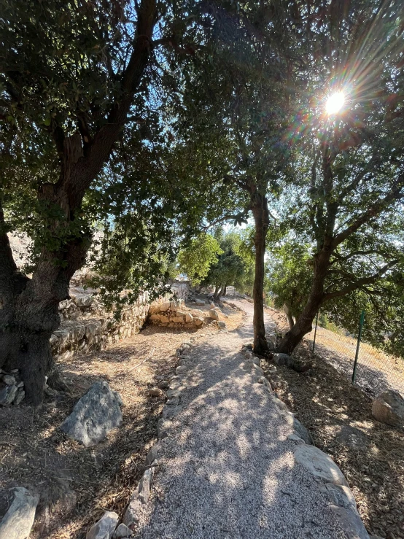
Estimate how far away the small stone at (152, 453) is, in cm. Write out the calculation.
Edge pixels: (155, 443), (149, 466)
True span ≈ 25.7 cm
Apparent span = sqrt((155 - 149)^2 + (466 - 443)^2) = 24 px
Focal length ≈ 240 px
Distance from the camera = focal length * true span / apparent span = 240 * 25.7 / 24 = 257.0 cm
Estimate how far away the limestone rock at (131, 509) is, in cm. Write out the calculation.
Edge pixels: (136, 489), (123, 523)
True span ≈ 29.6 cm
Apparent span = sqrt((136 - 123)^2 + (523 - 489)^2) = 36 px
Distance from the camera = focal length * true span / apparent span = 240 * 29.6 / 36 = 197.3 cm
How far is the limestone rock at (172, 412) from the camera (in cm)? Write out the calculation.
Edge pixels: (162, 411), (180, 411)
True span ≈ 27.9 cm
Apparent span = 180 - 162 = 18 px
Distance from the camera = focal length * true span / apparent span = 240 * 27.9 / 18 = 372.0 cm
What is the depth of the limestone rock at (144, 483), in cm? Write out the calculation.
Edge pixels: (149, 468), (142, 503)
True span ≈ 32.5 cm
Apparent span = sqrt((149 - 142)^2 + (503 - 468)^2) = 36 px
Distance from the camera = focal length * true span / apparent span = 240 * 32.5 / 36 = 216.7 cm
